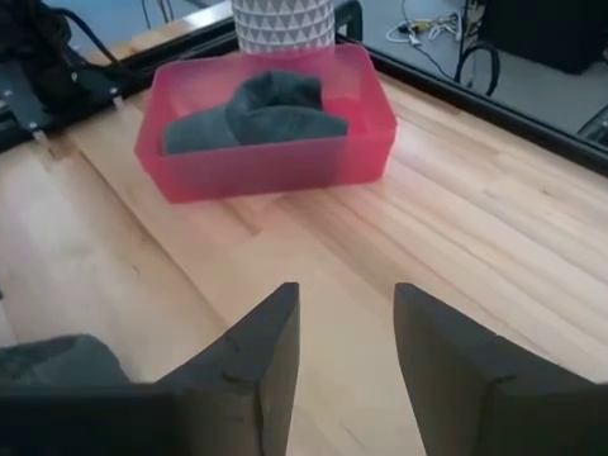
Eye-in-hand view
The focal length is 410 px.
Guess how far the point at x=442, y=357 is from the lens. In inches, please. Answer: roughly 2.9 inches
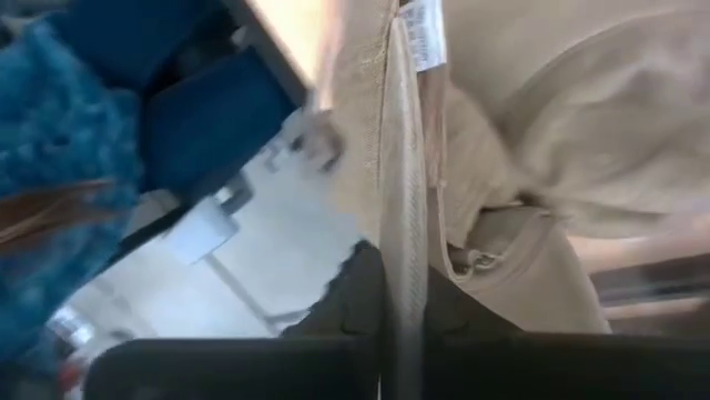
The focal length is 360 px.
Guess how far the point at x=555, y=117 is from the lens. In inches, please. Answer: roughly 8.6 inches
